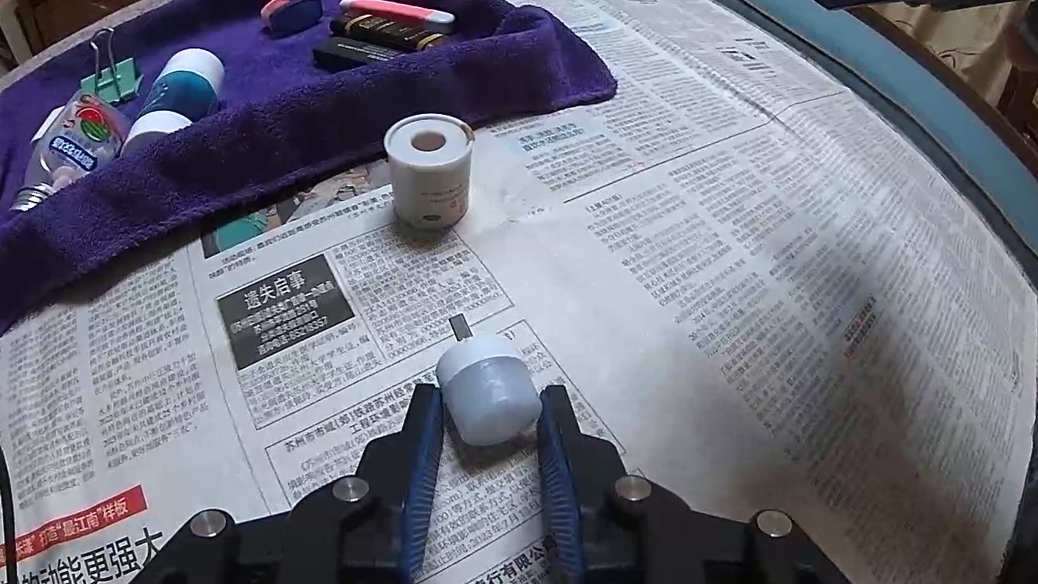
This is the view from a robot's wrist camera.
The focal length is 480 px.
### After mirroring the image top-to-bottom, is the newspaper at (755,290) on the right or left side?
right

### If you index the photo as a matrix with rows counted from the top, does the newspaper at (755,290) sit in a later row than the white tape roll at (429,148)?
yes

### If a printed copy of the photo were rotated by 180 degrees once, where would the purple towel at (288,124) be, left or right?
right

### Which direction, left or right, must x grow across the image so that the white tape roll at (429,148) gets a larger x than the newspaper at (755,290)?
left

